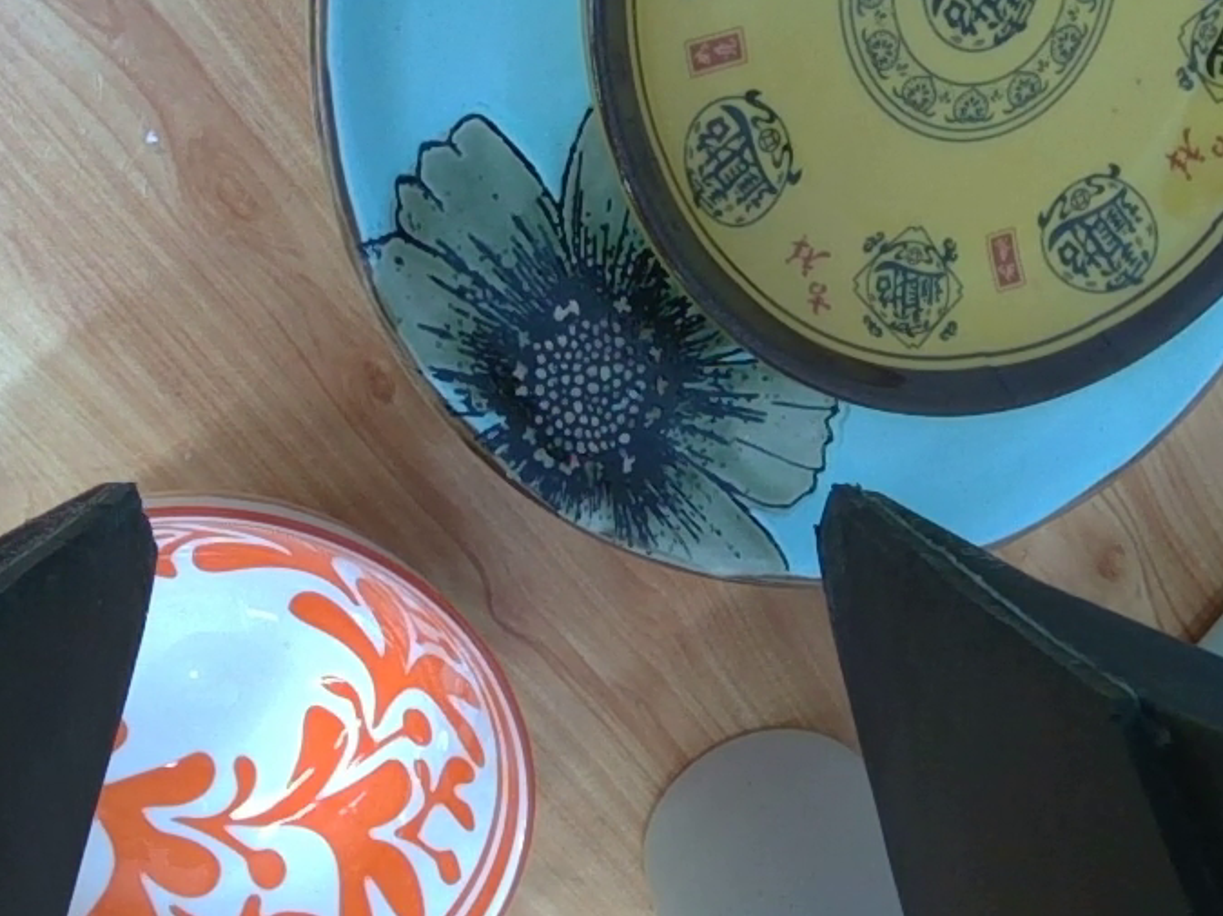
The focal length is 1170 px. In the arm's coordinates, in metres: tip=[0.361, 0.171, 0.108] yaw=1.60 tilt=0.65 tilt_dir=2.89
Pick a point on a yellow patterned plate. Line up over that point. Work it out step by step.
Yellow patterned plate: pixel (982, 31)
Spot straight below the gripper: (427, 410)
Error right in the image ≈ 0.104 m
Error up in the image ≈ 0.061 m
Image right, in the arm's axes = (cos(yaw), sin(yaw)) = (cos(1.60), sin(1.60)) = (-0.029, 1.000)
Image up, in the arm's axes = (-sin(yaw), cos(yaw)) = (-1.000, -0.029)
Move = error right × image right + error up × image up = 0.104 × (-0.029, 1.000) + 0.061 × (-1.000, -0.029) = (-0.064, 0.102) m
Target = tip + move = (0.361, 0.171) + (-0.064, 0.102) = (0.297, 0.273) m
Distance to move = √((-0.064)² + 0.102²) = 0.120 m
Lined up to begin with (within 0.02 m)? 0.120 ≥ 0.02, so no
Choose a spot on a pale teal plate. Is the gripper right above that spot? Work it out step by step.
Pale teal plate: pixel (469, 31)
Spot straight below the gripper: (427, 410)
Error right in the image ≈ 0.010 m
Error up in the image ≈ 0.061 m
Image right, in the arm's axes = (cos(yaw), sin(yaw)) = (cos(1.60), sin(1.60)) = (-0.029, 1.000)
Image up, in the arm's axes = (-sin(yaw), cos(yaw)) = (-1.000, -0.029)
Move = error right × image right + error up × image up = 0.010 × (-0.029, 1.000) + 0.061 × (-1.000, -0.029) = (-0.061, 0.008) m
Target = tip + move = (0.361, 0.171) + (-0.061, 0.008) = (0.300, 0.179) m
Distance to move = √((-0.061)² + 0.008²) = 0.062 m
Lined up (within 0.02 m)? 0.062 ≥ 0.02, so no
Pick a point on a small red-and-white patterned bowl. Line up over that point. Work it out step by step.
Small red-and-white patterned bowl: pixel (285, 793)
Spot straight below the gripper: (427, 410)
Error right in the image ≈ -0.028 m
Error up in the image ≈ -0.088 m
Image right, in the arm's axes = (cos(yaw), sin(yaw)) = (cos(1.60), sin(1.60)) = (-0.029, 1.000)
Image up, in the arm's axes = (-sin(yaw), cos(yaw)) = (-1.000, -0.029)
Move = error right × image right + error up × image up = -0.028 × (-0.029, 1.000) + (-0.088) × (-1.000, -0.029) = (0.089, -0.025) m
Target = tip + move = (0.361, 0.171) + (0.089, -0.025) = (0.450, 0.146) m
Distance to move = √(0.089² + (-0.025)²) = 0.092 m
Lined up to begin with (within 0.02 m)? 0.092 ≥ 0.02, so no
